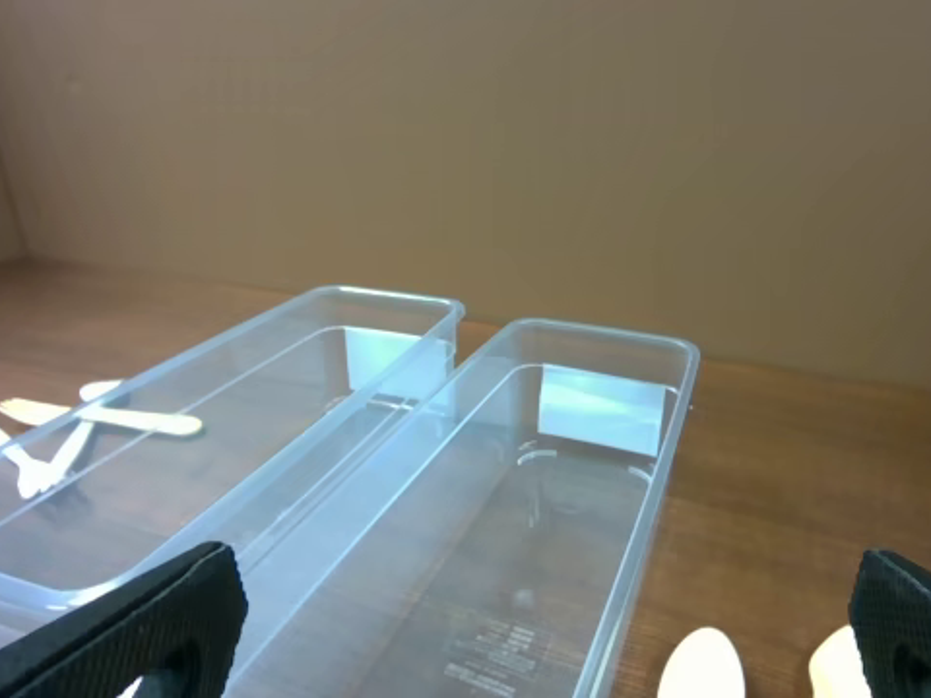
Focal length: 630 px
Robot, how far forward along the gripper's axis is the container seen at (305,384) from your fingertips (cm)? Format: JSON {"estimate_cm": 36.5}
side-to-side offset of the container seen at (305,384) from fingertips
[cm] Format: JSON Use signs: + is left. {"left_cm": 19.3}
